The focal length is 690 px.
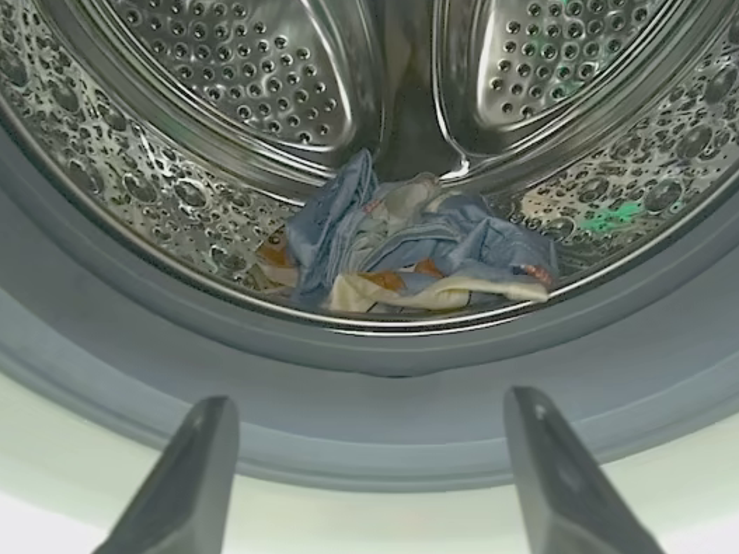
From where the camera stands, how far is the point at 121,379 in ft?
0.79

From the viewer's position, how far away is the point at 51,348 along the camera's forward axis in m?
0.23

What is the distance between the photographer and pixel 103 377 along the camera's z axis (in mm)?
240

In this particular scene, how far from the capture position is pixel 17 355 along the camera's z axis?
22.8cm

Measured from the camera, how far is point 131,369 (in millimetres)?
245
